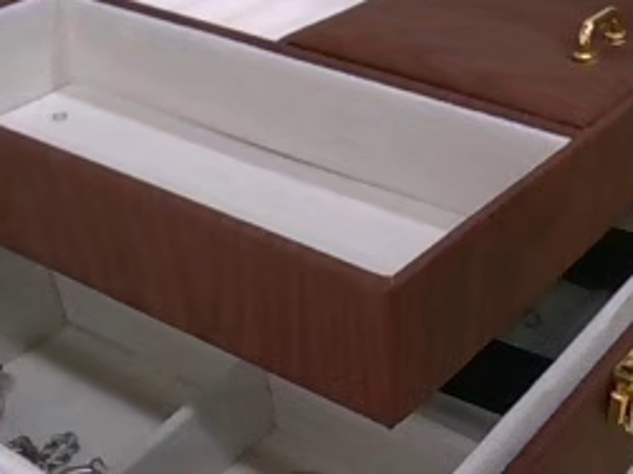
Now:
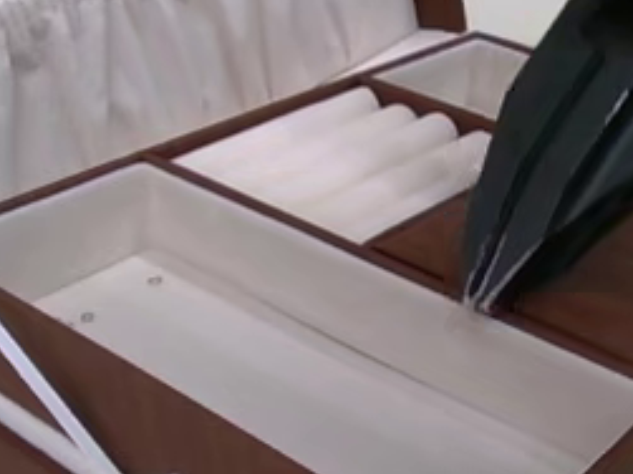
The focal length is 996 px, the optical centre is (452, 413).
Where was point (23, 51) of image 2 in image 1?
out of view
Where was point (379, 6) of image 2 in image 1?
out of view
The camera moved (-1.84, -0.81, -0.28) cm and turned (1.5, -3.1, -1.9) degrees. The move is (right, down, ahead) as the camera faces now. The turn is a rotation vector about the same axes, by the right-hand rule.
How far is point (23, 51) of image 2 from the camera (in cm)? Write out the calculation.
Match in image 1: out of view, so can't triangulate
Estimated depth ~ 26.2 cm
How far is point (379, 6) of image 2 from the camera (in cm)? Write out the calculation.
Match in image 1: out of view, so can't triangulate
Estimated depth ~ 35.0 cm
